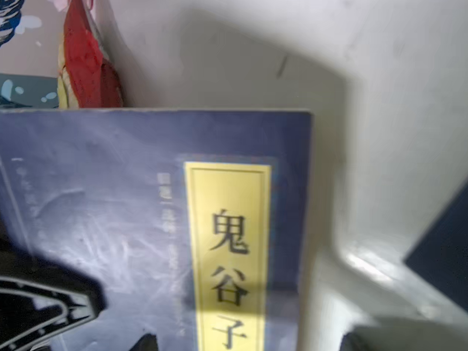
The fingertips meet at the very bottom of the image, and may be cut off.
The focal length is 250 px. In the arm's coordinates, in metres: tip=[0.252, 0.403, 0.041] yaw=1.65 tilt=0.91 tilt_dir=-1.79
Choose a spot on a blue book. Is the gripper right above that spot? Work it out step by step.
Blue book: pixel (156, 200)
Going straight down, the gripper lands at: (257, 342)
Error right in the image ~ -0.026 m
Error up in the image ~ 0.051 m
Image right, in the arm's axes = (cos(yaw), sin(yaw)) = (cos(1.65), sin(1.65)) = (-0.079, 0.997)
Image up, in the arm's axes = (-sin(yaw), cos(yaw)) = (-0.997, -0.079)
Move = error right * image right + error up * image up = -0.026 * (-0.079, 0.997) + 0.051 * (-0.997, -0.079) = (-0.049, -0.030) m
Target = tip + move = (0.252, 0.403) + (-0.049, -0.030) = (0.203, 0.373) m
Distance to move = sqrt((-0.049)**2 + (-0.030)**2) = 0.057 m
Lined up (within 0.02 m)? 0.057 >= 0.02, so no
